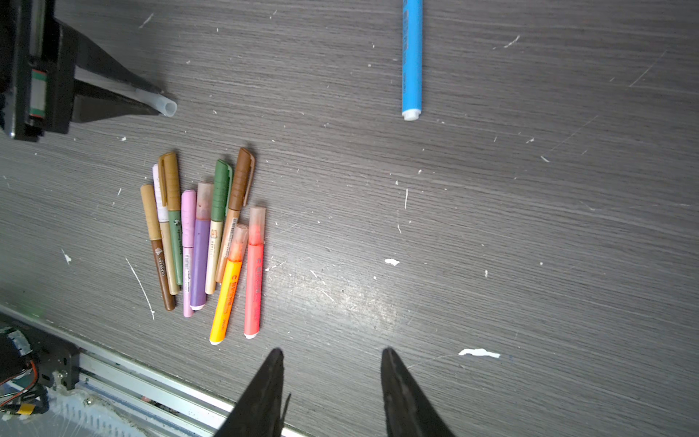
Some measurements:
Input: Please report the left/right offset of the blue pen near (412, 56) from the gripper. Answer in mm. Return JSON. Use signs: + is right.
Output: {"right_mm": 57}
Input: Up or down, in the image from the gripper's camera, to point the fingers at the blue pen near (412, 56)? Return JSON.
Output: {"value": "up"}
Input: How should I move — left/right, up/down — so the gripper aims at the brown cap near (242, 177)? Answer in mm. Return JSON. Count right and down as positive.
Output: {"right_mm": -98, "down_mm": -14}
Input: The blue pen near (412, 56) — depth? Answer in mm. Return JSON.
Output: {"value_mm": 195}
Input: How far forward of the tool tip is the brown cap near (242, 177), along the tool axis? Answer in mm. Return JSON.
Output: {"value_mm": 173}
